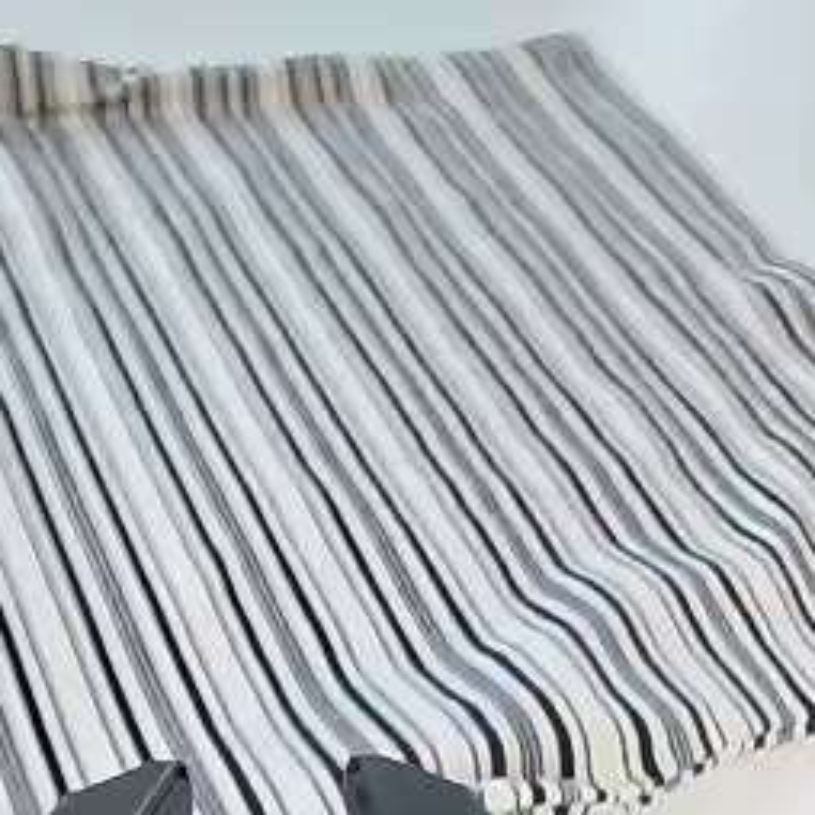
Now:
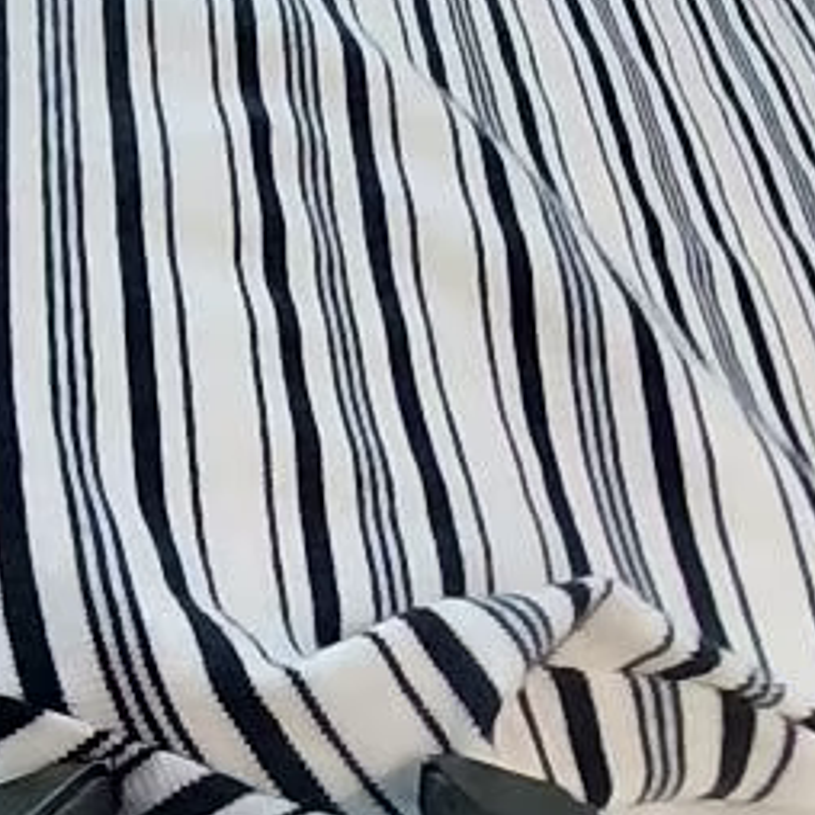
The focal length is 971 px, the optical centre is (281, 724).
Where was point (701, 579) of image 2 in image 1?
[295, 444]
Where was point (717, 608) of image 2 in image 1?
[306, 455]
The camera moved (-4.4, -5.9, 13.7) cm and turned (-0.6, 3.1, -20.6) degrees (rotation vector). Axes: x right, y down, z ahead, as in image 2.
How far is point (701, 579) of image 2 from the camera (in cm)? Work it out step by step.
Match in image 1: (295, 444)
Lens distortion: small
Corrected for the turn = (295, 444) rotated by (0.6, -3.1, 20.6) degrees = (343, 447)
Parallax in x = 343 − 701 = -358 px
Pixels from centre = 343 − 281 = 62 px
Depth = (focal length × move right − pixels from centre × move ahead) / parallax = (971 × (-4.4) − 62 × 13.7) / (-358) = (-4272.4 − 849.4) / (-358) = -5121.8 / (-358) = 14.3 cm
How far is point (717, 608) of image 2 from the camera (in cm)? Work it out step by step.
Match in image 1: (306, 455)
Lens distortion: small
Corrected for the turn = (306, 455) rotated by (0.6, -3.1, 20.6) degrees = (349, 462)
Parallax in x = 349 − 717 = -368 px
Pixels from centre = 349 − 281 = 68 px
Depth = (focal length × move right − pixels from centre × move ahead) / parallax = (971 × (-4.4) − 68 × 13.7) / (-368) = (-4272.4 − 931.6) / (-368) = -5204 / (-368) = 14.1 cm
